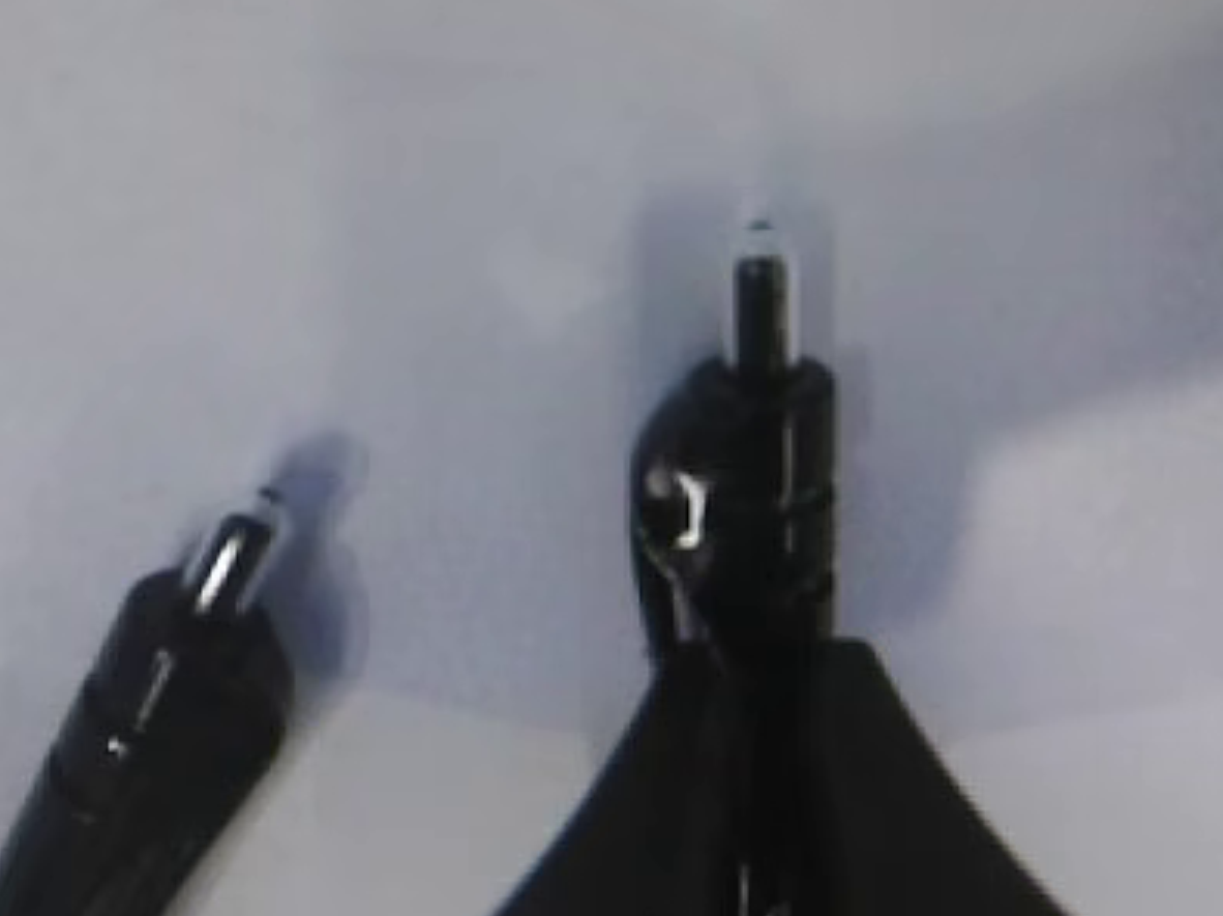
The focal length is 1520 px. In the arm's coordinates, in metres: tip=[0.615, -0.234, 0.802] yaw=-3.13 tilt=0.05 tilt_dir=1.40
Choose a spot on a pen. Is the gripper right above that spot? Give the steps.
Pen: at (178, 721)
Where the gripper would land: (757, 645)
Error right in the picture ≈ -0.045 m
Error up in the picture ≈ 0.000 m
Picture right, in the arm's axes = (cos(yaw), sin(yaw)) = (cos(-3.13), sin(-3.13)) = (-1.000, -0.012)
Picture up, in the arm's axes = (-sin(yaw), cos(yaw)) = (0.012, -1.000)
Move = error right · picture right + error up · picture up = -0.045 · (-1.000, -0.012) + 0.000 · (0.012, -1.000) = (0.045, 0.001) m
New position = tip + move = (0.615, -0.234) + (0.045, 0.001) = (0.660, -0.233) m
Distance to move = √(0.045² + 0.001²) = 0.045 m
Lined up (within 0.02 m)? 0.045 ≥ 0.02, so no
